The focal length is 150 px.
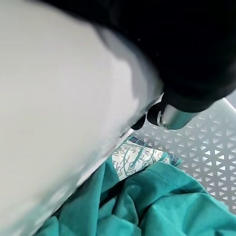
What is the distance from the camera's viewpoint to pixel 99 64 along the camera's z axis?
2.22 inches

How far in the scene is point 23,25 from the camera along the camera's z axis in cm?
4.3

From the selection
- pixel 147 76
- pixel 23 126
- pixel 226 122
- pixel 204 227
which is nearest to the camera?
pixel 23 126

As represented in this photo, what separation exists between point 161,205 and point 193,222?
30 mm

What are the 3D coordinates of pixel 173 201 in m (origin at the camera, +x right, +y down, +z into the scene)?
(0.049, 0.075, 0.134)

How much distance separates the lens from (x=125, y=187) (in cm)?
14.0

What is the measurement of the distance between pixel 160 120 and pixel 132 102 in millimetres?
31

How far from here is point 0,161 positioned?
0.04m

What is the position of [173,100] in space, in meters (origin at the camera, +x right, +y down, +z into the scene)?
(0.026, -0.008, 0.073)

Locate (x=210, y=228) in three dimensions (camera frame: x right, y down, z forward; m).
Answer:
(0.080, 0.096, 0.128)

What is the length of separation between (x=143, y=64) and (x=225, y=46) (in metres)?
0.03

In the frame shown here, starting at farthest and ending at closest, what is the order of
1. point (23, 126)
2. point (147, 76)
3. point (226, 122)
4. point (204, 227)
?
point (226, 122) → point (204, 227) → point (147, 76) → point (23, 126)

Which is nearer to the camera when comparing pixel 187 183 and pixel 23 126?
pixel 23 126

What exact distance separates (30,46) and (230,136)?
8.62 inches

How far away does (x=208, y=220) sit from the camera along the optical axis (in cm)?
13.0

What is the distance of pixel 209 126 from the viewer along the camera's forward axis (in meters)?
0.19

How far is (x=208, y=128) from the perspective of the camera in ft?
0.64

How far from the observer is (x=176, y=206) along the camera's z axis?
131mm

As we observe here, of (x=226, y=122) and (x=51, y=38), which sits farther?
(x=226, y=122)

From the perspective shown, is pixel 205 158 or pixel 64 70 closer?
pixel 64 70

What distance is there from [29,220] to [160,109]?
0.08m

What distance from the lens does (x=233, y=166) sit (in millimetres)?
187

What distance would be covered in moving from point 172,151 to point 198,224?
0.09 m
